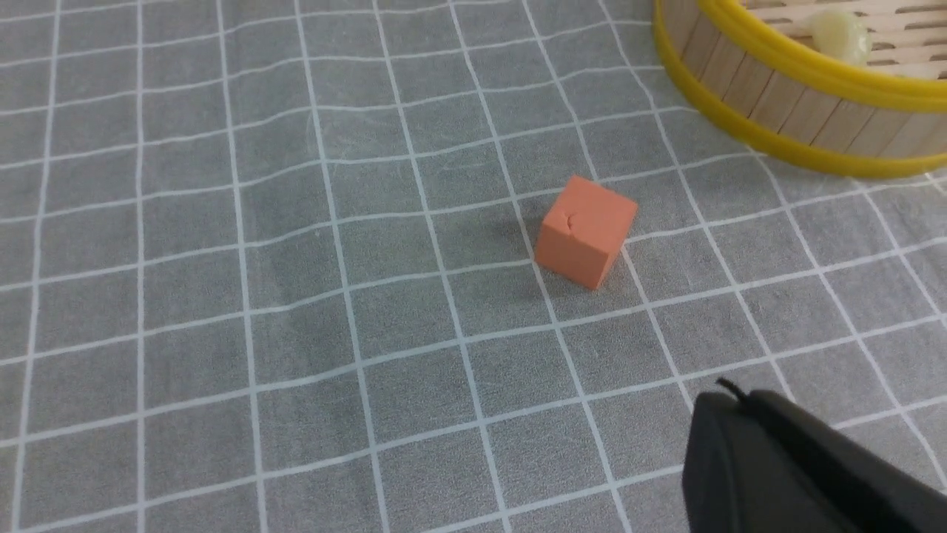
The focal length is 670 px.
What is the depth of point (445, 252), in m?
0.34
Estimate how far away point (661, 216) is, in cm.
36.1
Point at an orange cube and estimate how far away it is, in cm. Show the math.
Pixel: (590, 217)
Edge pixels: (562, 274), (603, 188)
Apparent size = √((603 - 562)² + (274 - 188)²) = 95 px
Physical size ≈ 4.7 cm
Distance from the camera = focal length × physical size / apparent size = 670 × 4.7 / 95 = 33.1 cm
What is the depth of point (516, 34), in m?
0.43
